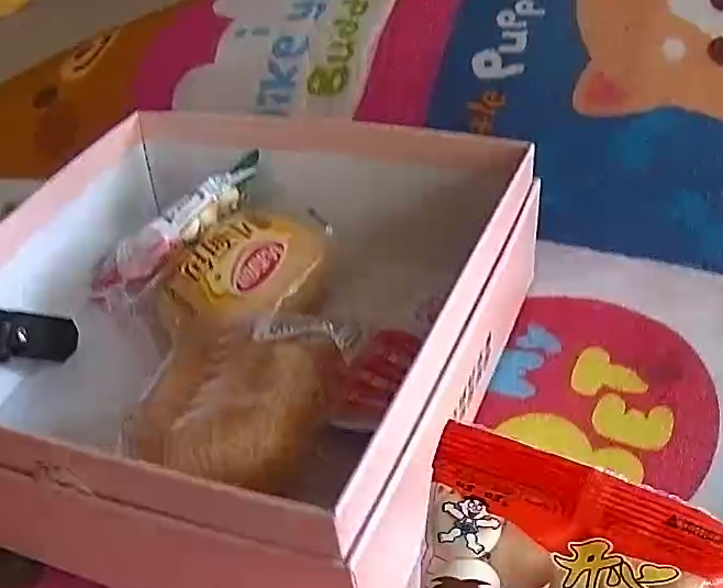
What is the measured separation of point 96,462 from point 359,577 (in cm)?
7.6

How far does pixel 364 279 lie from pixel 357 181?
43 mm

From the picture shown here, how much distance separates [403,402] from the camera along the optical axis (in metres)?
0.21

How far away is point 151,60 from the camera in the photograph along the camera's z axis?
1.614 ft

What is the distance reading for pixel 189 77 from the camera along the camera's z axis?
18.68 inches

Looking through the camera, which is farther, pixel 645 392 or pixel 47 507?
pixel 645 392

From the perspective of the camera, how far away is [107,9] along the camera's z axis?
3.726ft

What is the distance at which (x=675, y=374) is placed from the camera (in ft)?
1.00

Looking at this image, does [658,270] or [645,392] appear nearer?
[645,392]

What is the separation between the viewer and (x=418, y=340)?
1.015 feet

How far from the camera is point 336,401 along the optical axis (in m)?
0.25

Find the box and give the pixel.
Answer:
(219,518)

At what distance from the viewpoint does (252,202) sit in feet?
1.25

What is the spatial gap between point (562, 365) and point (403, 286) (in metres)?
0.07

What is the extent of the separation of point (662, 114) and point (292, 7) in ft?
0.73

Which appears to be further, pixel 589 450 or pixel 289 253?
pixel 289 253

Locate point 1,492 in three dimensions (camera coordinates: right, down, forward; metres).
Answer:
(-0.117, 0.056, 0.238)

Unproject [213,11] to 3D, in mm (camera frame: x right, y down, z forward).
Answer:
(-98, -179, 492)
